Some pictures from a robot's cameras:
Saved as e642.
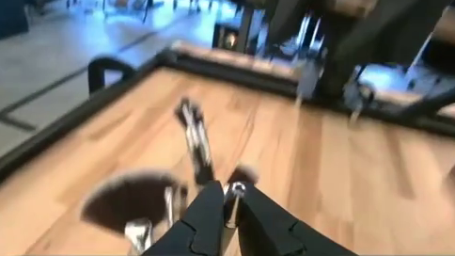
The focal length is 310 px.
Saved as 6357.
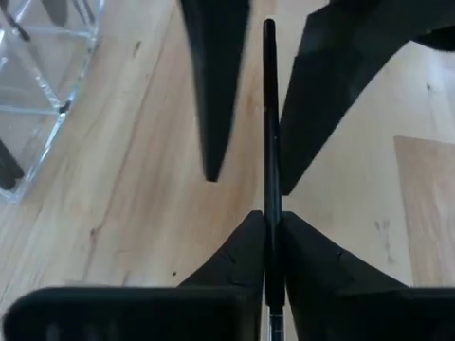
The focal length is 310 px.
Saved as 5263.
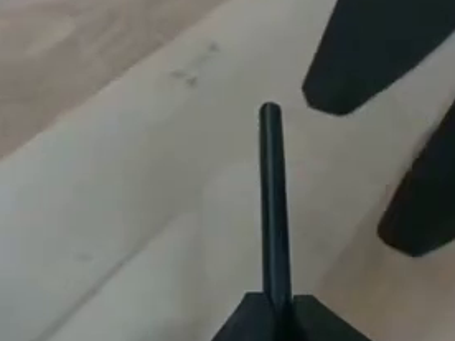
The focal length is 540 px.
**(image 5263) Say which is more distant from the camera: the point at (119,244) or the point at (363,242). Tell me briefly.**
Probably the point at (363,242).

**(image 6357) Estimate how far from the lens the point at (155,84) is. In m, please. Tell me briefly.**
The depth is 0.21 m.

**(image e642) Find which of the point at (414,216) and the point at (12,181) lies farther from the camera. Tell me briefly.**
The point at (414,216), it's more distant.

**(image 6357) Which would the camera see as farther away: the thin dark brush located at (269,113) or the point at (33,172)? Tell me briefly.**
The farther one is the point at (33,172).

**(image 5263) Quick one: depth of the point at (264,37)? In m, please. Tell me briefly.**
0.19 m, roughly.

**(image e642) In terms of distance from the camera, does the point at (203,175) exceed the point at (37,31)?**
no

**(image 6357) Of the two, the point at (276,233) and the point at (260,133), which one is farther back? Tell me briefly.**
The point at (260,133) is further.

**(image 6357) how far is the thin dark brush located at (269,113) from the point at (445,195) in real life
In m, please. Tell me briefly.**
Roughly 0.15 m.

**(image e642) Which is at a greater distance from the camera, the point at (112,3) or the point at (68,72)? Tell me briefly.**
It would be the point at (112,3).

